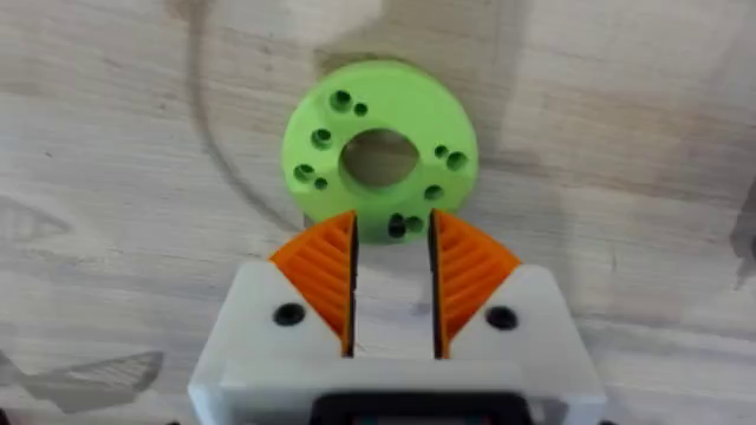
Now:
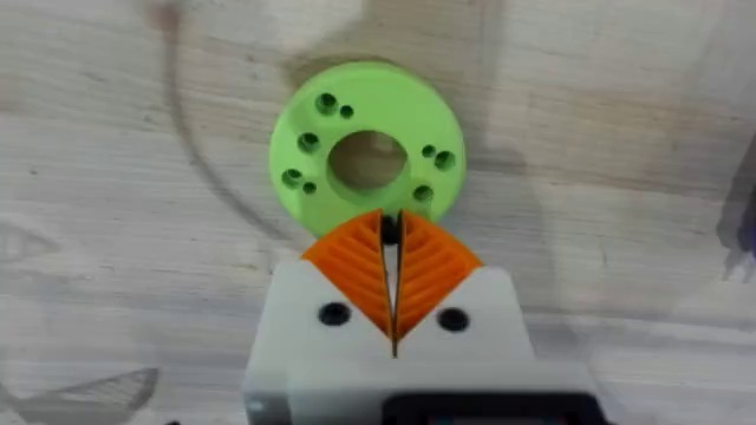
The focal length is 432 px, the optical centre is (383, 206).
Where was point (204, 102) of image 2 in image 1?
[220, 91]
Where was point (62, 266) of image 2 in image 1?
[74, 248]
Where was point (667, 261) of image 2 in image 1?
[677, 269]
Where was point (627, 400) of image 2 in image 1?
[630, 406]
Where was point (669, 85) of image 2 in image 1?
[688, 91]
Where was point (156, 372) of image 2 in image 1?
[161, 355]
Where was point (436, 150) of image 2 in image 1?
[448, 151]
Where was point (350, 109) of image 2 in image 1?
[364, 107]
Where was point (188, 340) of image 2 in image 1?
[194, 327]
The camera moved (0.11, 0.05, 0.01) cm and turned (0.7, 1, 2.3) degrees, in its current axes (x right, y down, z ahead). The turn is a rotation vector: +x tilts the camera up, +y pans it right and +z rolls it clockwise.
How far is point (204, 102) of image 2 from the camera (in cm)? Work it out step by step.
Same point in image 1: (220, 91)
Lens distortion: small
Corrected for the turn = (220, 91) rotated by (-0.7, -1, -2.3) degrees = (207, 103)
Disparity in x = 207 - 204 = 3 px, too small to triangulate
Depth by eye ≈ 19.6 cm
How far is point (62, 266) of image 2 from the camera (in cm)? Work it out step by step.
Same point in image 1: (74, 248)
Lens distortion: small
Corrected for the turn = (74, 248) rotated by (-0.7, -1, -2.3) degrees = (64, 267)
Disparity in x = 64 - 62 = 2 px, too small to triangulate
Depth by eye ≈ 23.7 cm
